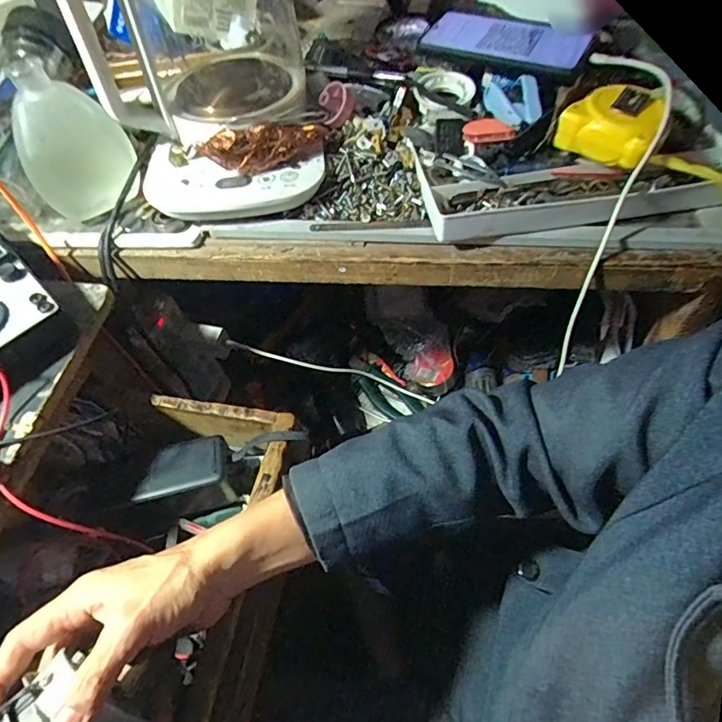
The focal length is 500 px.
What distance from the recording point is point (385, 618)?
0.587 metres

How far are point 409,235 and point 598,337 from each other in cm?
35.5

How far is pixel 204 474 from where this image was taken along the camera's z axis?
0.458 m

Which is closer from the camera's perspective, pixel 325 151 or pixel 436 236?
pixel 436 236

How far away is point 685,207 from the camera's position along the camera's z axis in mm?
426

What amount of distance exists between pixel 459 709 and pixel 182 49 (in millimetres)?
746

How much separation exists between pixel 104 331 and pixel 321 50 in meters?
0.373

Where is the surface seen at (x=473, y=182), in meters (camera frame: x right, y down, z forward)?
(0.098, -0.155, 0.433)

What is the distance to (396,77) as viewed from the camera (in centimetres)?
49.8

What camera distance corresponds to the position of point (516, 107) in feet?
1.469

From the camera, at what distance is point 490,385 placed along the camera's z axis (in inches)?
29.51

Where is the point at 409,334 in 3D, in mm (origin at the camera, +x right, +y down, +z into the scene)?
(74, -41, 763)

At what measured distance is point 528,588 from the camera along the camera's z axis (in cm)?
48.6

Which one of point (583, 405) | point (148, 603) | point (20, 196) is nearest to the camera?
point (148, 603)

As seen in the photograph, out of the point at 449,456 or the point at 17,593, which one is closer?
the point at 449,456

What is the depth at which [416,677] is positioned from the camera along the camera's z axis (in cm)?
55.7

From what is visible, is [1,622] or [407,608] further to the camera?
[407,608]

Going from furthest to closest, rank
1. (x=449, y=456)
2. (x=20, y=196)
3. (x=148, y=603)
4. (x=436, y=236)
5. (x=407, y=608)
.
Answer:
(x=407, y=608) → (x=20, y=196) → (x=436, y=236) → (x=449, y=456) → (x=148, y=603)

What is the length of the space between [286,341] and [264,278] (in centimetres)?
34.5

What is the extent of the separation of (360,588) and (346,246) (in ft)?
1.323

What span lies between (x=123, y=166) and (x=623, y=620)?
542mm

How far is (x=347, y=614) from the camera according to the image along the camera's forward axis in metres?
0.587

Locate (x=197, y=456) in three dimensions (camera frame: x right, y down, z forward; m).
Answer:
(-0.155, 0.091, 0.470)
